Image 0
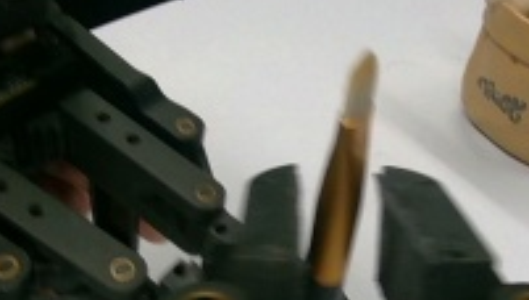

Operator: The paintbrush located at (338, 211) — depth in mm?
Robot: 92 mm.
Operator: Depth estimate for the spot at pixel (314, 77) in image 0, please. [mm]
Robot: 374 mm.
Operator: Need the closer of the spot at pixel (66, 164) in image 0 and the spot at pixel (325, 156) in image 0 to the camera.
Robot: The spot at pixel (66, 164) in image 0.
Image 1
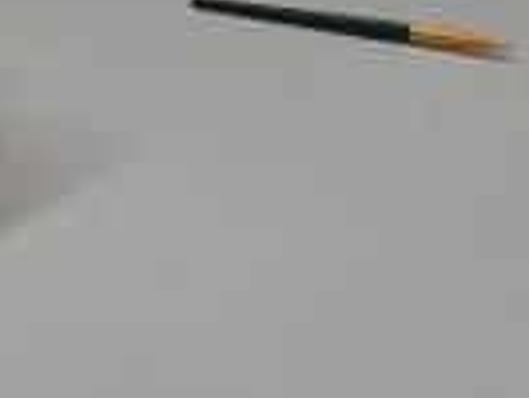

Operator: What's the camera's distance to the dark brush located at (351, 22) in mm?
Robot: 408 mm.
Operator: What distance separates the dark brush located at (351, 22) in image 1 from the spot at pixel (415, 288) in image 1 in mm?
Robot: 186 mm.
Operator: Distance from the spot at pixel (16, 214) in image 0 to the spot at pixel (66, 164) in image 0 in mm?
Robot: 46 mm.
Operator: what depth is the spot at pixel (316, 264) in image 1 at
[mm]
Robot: 264 mm.
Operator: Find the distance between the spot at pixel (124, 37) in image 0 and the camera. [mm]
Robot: 450 mm.
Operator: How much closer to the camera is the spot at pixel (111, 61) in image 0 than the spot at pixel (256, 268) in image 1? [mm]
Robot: 104 mm.
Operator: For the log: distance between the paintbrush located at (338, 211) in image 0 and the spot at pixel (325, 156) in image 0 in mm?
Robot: 224 mm.
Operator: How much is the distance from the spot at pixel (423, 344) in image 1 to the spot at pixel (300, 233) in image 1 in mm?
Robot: 57 mm.
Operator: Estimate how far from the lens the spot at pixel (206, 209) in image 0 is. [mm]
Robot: 134 mm.
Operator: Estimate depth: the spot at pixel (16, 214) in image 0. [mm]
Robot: 122 mm.
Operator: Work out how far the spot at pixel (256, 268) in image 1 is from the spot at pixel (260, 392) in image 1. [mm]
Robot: 49 mm.
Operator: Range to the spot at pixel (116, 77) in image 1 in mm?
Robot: 365 mm.
